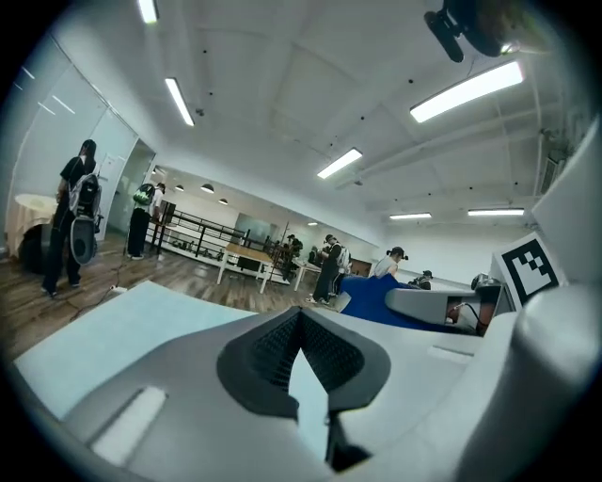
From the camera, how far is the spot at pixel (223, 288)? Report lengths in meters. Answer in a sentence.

The depth of the spot at pixel (223, 288) is 2.374 m.

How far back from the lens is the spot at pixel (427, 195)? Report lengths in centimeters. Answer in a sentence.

Measured from the camera, the spot at pixel (427, 195) is 282.8 cm away.

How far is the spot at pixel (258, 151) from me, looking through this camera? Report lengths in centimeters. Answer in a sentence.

The spot at pixel (258, 151) appears at a camera distance of 350.2 cm.

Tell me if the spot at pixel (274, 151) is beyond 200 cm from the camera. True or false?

True.

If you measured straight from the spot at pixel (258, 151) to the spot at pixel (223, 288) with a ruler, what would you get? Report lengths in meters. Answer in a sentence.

The spot at pixel (223, 288) lies at a distance from the spot at pixel (258, 151) of about 3.569 m.

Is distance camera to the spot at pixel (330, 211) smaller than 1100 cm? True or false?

True.

